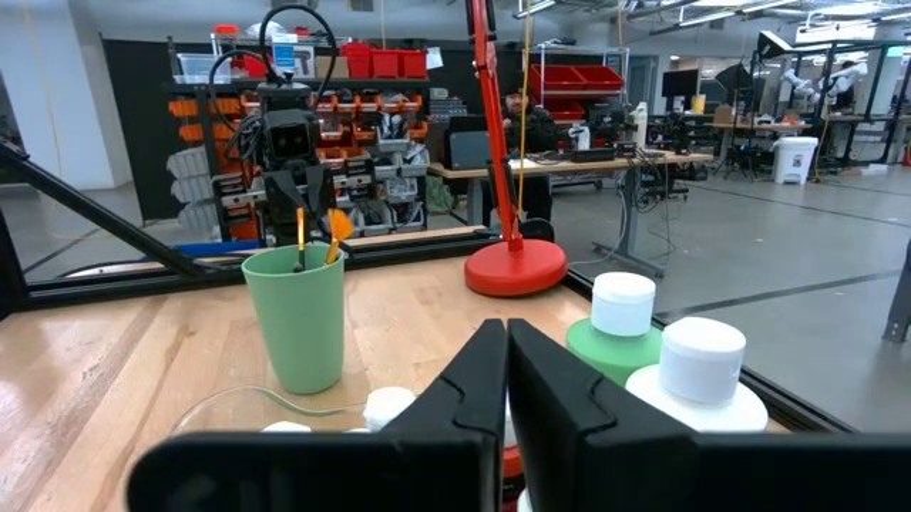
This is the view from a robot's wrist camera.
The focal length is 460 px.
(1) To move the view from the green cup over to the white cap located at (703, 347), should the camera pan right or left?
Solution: Right.
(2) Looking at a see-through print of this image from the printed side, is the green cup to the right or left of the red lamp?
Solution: Left.
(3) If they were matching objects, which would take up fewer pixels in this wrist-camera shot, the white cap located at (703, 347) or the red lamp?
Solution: The red lamp.
